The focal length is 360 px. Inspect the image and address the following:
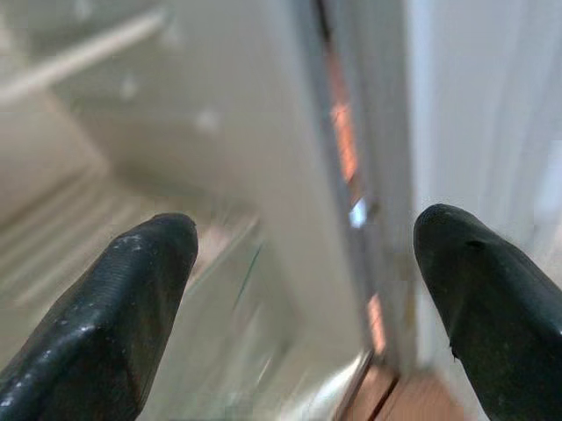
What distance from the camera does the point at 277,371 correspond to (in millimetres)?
431

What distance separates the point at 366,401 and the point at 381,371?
2.18 inches

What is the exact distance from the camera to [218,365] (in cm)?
35.4

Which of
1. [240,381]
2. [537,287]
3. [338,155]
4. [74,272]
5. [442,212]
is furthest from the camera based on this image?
[240,381]

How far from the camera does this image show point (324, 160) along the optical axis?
22.0 centimetres

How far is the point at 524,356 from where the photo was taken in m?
0.061

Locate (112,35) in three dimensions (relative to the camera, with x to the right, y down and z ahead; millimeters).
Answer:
(-108, -110, 226)

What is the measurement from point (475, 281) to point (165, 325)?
67mm

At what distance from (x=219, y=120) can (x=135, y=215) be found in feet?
0.568

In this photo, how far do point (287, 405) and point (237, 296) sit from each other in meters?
0.157

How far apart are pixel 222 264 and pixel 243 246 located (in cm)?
2.6

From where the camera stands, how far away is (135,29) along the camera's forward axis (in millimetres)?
215

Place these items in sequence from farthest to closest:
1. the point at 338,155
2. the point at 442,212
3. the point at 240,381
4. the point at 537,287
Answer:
1. the point at 240,381
2. the point at 338,155
3. the point at 442,212
4. the point at 537,287

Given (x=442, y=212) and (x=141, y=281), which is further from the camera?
(x=442, y=212)

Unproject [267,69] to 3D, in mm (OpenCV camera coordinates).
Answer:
(-9, -76, 193)

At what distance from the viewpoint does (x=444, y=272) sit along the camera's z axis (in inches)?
3.26

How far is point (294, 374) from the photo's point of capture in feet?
1.402

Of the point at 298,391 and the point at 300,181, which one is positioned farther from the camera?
the point at 298,391

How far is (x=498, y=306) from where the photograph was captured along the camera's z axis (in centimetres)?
6.6

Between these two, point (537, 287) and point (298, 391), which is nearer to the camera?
point (537, 287)

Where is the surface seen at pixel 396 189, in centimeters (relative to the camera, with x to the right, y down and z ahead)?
(6.4, -1.2, 20.4)

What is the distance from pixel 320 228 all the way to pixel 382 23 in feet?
0.491

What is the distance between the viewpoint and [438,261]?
0.085m
